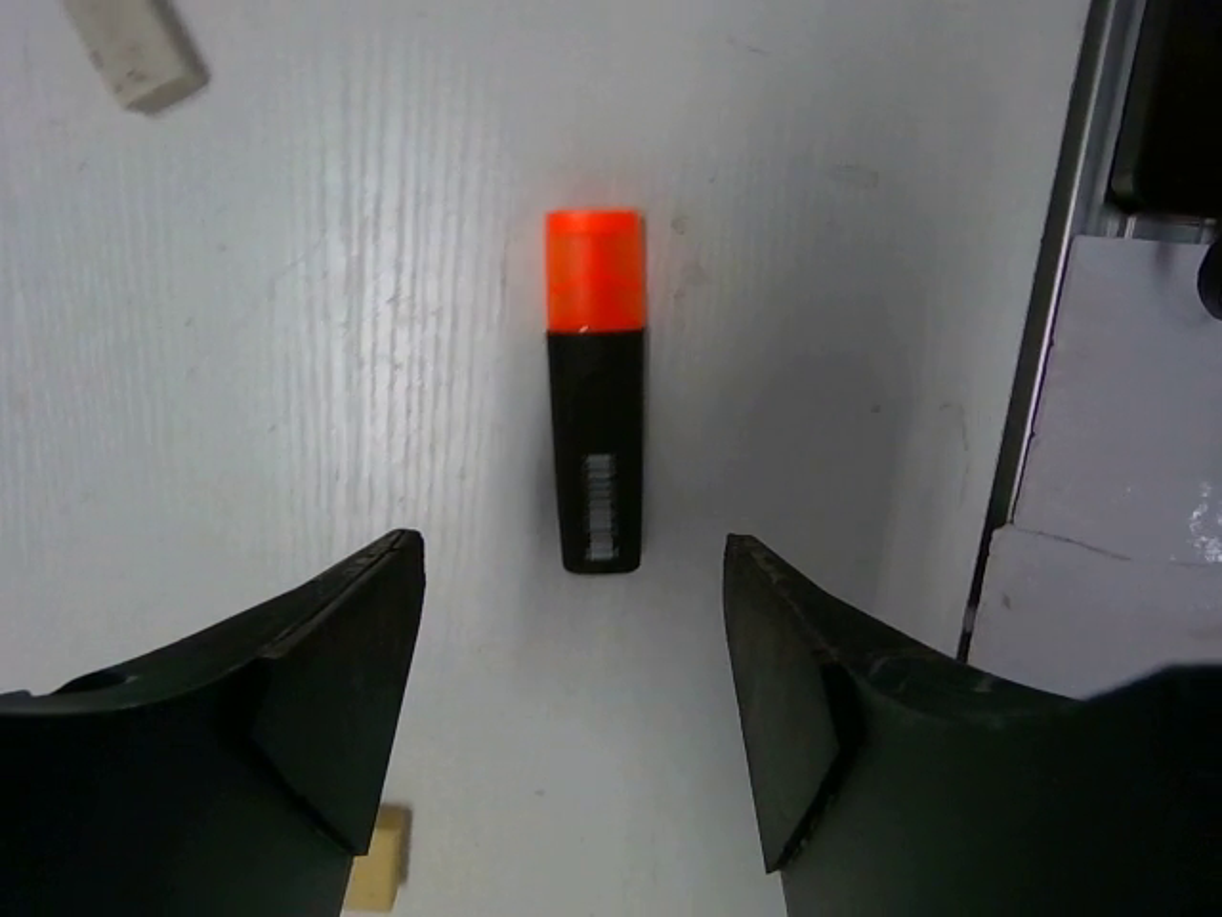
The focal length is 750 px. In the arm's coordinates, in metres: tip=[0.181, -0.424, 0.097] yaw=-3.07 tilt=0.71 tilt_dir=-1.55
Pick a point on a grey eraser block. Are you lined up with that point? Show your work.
Grey eraser block: at (132, 48)
Where the gripper would land if lowered straight down: (569, 481)
Gap right in the image ≈ -0.112 m
Gap up in the image ≈ 0.114 m
Image right, in the arm's axes = (cos(yaw), sin(yaw)) = (cos(-3.07), sin(-3.07)) = (-0.997, -0.072)
Image up, in the arm's axes = (-sin(yaw), cos(yaw)) = (0.072, -0.997)
Move = gap right · image right + gap up · image up = -0.112 · (-0.997, -0.072) + 0.114 · (0.072, -0.997) = (0.120, -0.106) m
New position = tip + move = (0.181, -0.424) + (0.120, -0.106) = (0.301, -0.530) m
Length of the move = √(0.120² + (-0.106)²) = 0.160 m
Lined up (within 0.02 m)? 0.160 ≥ 0.02, so no
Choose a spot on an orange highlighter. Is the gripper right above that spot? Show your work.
Orange highlighter: at (596, 392)
Where the gripper would land if lowered straight down: (569, 481)
Gap right in the image ≈ 0.008 m
Gap up in the image ≈ 0.027 m
Image right, in the arm's axes = (cos(yaw), sin(yaw)) = (cos(-3.07), sin(-3.07)) = (-0.997, -0.072)
Image up, in the arm's axes = (-sin(yaw), cos(yaw)) = (0.072, -0.997)
Move = gap right · image right + gap up · image up = 0.008 · (-0.997, -0.072) + 0.027 · (0.072, -0.997) = (-0.006, -0.027) m
New position = tip + move = (0.181, -0.424) + (-0.006, -0.027) = (0.175, -0.451) m
Length of the move = √((-0.006)² + (-0.027)²) = 0.028 m
Lined up (within 0.02 m)? 0.028 ≥ 0.02, so no
